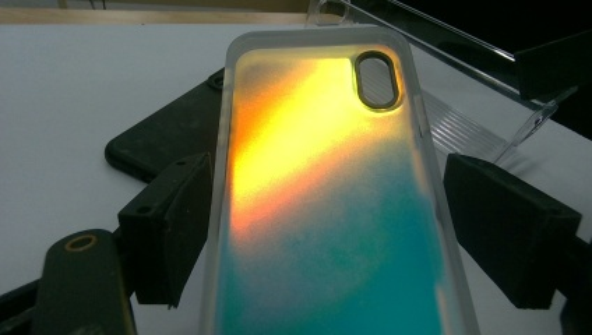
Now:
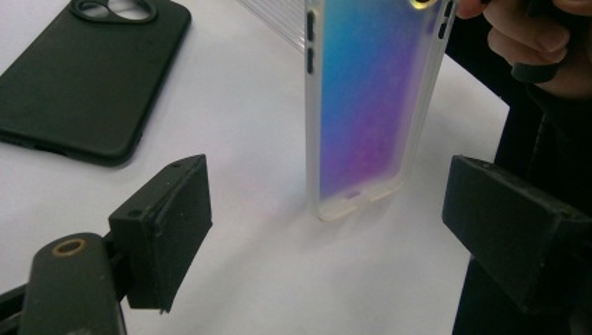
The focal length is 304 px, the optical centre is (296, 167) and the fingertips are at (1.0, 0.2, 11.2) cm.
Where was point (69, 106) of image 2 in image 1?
[180, 148]
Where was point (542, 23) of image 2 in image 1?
out of view
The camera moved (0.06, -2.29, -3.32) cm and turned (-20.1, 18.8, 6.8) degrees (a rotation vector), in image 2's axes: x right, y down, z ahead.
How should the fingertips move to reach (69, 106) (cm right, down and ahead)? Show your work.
Match in image 1: (180, 148)
Lens distortion: small
With the camera's turn undone = (180, 148) rotated by (20.1, -18.8, -6.8) degrees = (14, 41)
Disparity in y = 41 − 106 = -65 px
Pixels from centre = 41 − 167 = -126 px
Depth = (focal length × move down − pixels from centre × move ahead) ÷ disparity = (304 × (-2.29) − (-126) × (-3.32)) ÷ (-65) = (-696.16 − 418.32) ÷ (-65) = -1114.48 ÷ (-65) = 17.1 cm
Right of the camera = (x − centre x) × depth ÷ focal length = (69 − 296) × 17.1 ÷ 304 = -12.8 cm
Down from the camera = (y − centre y) × depth ÷ focal length = (106 − 167) × 17.1 ÷ 304 = -3.4 cm
Offset = (right, down, depth) − fingertips = (-12.8, -3.4, 17.1) − (1.0, 0.2, 11.2) = (-13.8, -3.6, 5.9) cm
Would the fingertips close on that exact spot? no
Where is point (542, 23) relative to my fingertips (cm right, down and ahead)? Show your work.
Match in image 1: out of view, so can't triangulate
Estimated depth ≈ 16.2 cm
Right of the camera ≈ 13.3 cm
Down from the camera ≈ -7.8 cm
Offset = (right, down, depth) − fingertips = (13.3, -7.8, 16.2) − (1.0, 0.2, 11.2) = (12.3, -8.0, 5.0) cm
Would the fingertips close on that exact spot? no
